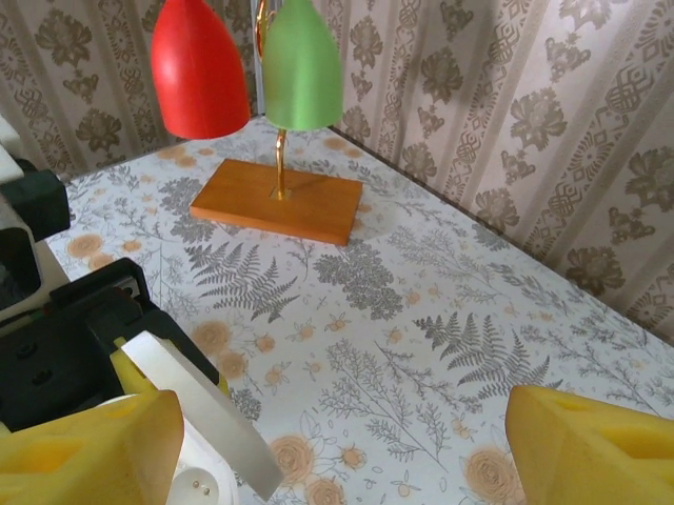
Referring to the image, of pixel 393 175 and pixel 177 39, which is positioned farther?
pixel 393 175

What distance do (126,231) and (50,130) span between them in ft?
0.78

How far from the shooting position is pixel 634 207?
0.44 m

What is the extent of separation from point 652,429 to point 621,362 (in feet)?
1.48

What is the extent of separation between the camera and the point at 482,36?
0.48 m

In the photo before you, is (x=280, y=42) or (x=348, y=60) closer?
(x=280, y=42)

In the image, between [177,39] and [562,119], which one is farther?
[562,119]

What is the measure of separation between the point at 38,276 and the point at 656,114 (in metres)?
0.49

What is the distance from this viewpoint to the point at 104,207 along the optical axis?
55.0 centimetres

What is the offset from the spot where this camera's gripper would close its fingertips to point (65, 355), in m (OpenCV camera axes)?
(-0.106, 0.004, 0.063)

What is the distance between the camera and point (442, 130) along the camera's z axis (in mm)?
581

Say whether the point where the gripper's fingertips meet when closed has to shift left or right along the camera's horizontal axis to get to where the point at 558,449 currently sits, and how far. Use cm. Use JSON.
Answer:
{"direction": "right", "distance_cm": 3.8}

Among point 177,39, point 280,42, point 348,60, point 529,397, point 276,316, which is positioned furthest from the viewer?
point 348,60

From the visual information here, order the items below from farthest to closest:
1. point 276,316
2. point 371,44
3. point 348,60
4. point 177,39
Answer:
point 348,60, point 371,44, point 276,316, point 177,39

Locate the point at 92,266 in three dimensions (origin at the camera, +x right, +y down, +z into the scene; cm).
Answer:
(-29.0, 1.7, 47.7)

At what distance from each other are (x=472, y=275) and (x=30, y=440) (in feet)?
1.61

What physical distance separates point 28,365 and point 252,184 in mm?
452

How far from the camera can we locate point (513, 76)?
0.47 meters

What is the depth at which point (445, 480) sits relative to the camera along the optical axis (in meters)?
0.34

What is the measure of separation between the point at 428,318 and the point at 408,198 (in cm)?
21.5

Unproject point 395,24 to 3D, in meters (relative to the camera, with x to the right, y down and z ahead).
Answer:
(0.076, -0.313, 0.561)

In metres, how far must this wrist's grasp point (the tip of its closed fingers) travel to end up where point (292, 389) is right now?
0.31

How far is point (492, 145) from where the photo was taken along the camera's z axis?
1.745ft

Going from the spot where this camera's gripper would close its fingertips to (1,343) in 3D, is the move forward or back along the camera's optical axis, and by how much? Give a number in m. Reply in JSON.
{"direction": "forward", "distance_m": 0.047}

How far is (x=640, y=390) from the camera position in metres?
0.41

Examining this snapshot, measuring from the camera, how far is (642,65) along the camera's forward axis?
38.0cm

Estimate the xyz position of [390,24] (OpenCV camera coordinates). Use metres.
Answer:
(0.070, -0.316, 0.567)
